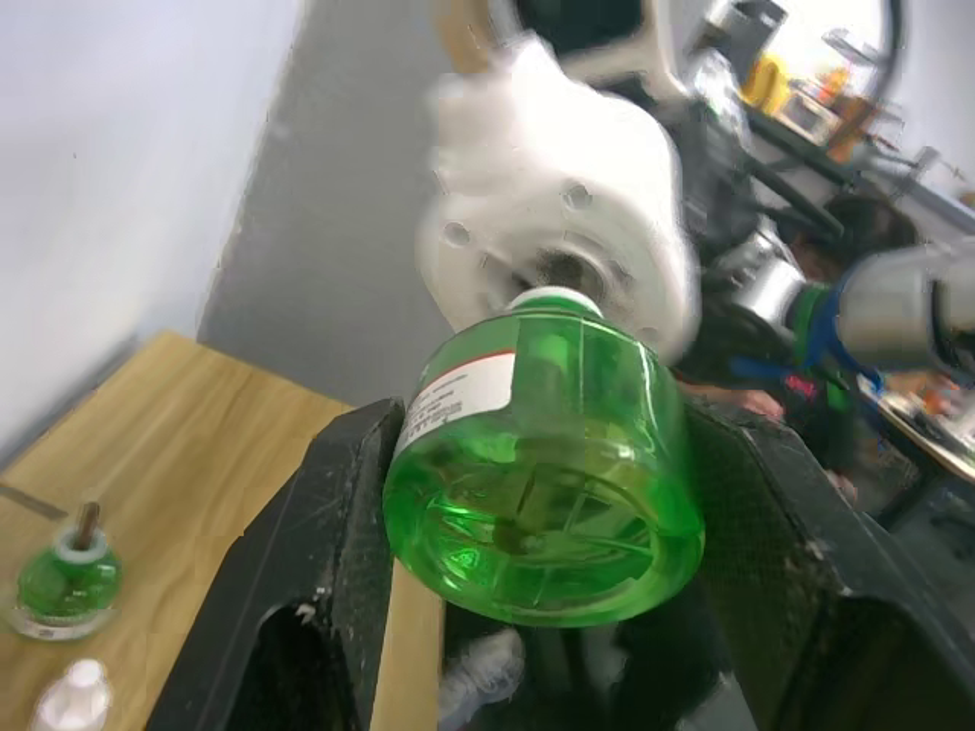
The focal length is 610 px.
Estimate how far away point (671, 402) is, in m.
0.086
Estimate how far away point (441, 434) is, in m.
0.075
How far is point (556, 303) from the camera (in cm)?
9.8
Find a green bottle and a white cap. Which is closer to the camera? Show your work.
Green bottle: at (540, 506), depth ≈ 7.9 cm
White cap: at (76, 704), depth ≈ 25.6 cm
Compare the depths: 7.9 < 25.6
Closer to the camera: green bottle
